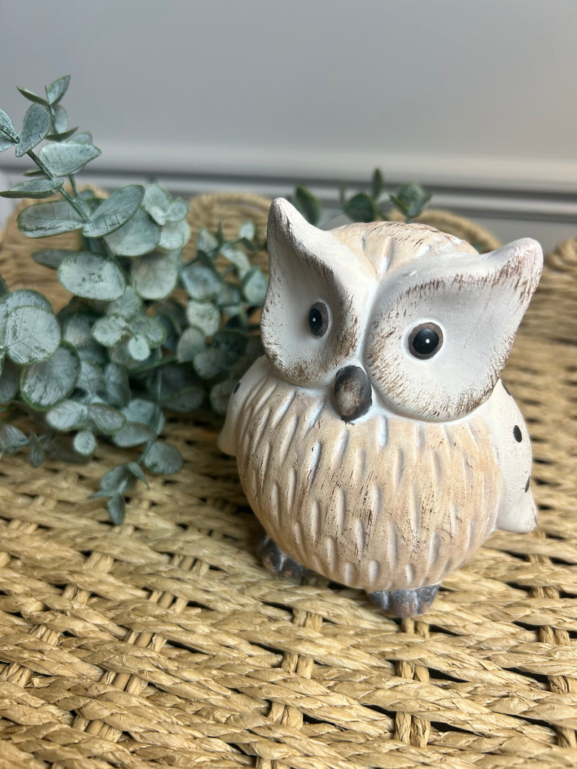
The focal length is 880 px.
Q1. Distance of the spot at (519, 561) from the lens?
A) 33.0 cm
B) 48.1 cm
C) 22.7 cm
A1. A

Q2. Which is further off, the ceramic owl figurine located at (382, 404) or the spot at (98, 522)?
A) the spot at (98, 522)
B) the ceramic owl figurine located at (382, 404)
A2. A

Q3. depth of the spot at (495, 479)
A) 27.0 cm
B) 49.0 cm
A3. A

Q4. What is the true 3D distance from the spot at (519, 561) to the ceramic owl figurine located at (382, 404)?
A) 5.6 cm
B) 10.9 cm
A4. B

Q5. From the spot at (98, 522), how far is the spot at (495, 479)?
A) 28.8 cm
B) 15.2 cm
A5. B

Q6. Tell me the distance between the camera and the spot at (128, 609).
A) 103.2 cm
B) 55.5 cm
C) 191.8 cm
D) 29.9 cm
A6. D

